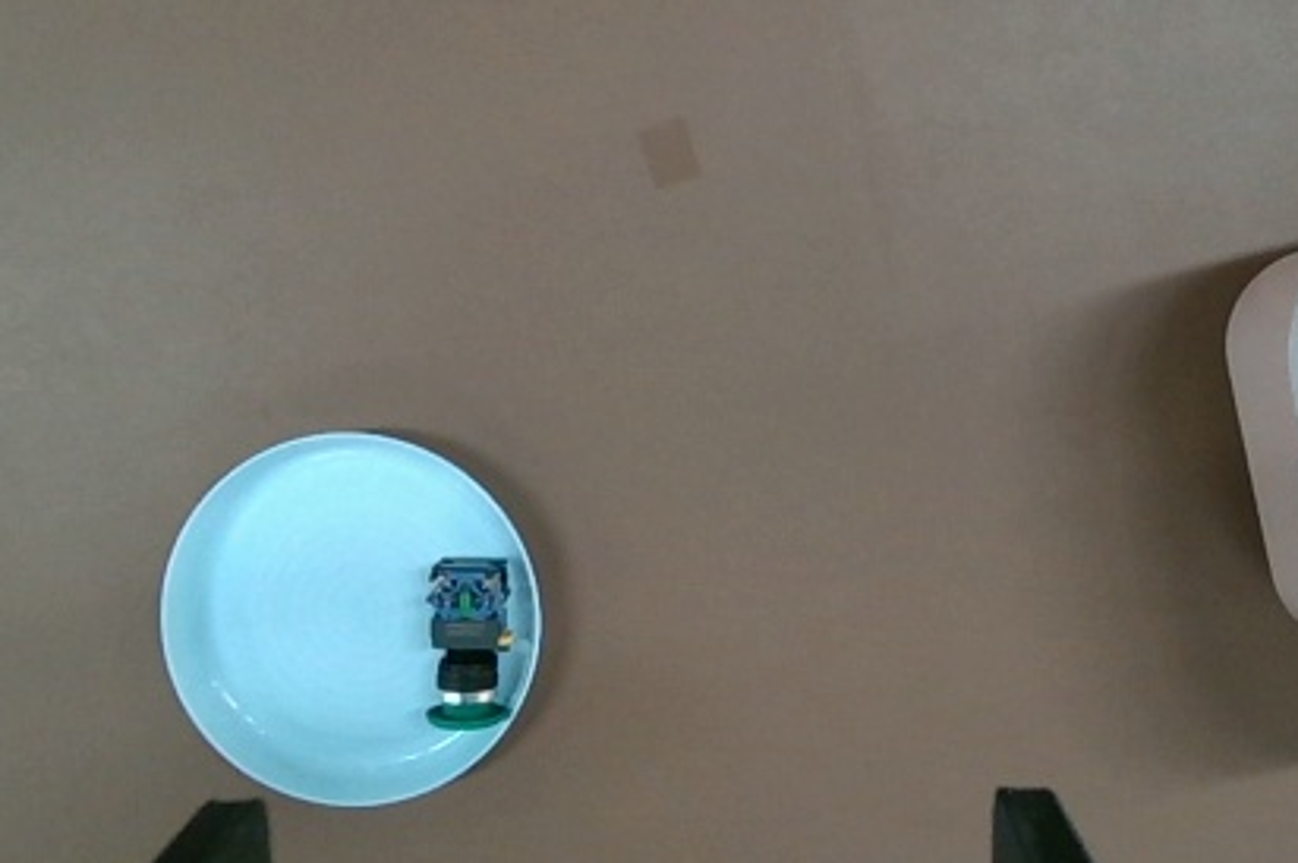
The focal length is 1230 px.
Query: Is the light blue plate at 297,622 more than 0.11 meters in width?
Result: yes
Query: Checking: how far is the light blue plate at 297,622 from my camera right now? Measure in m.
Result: 0.602 meters
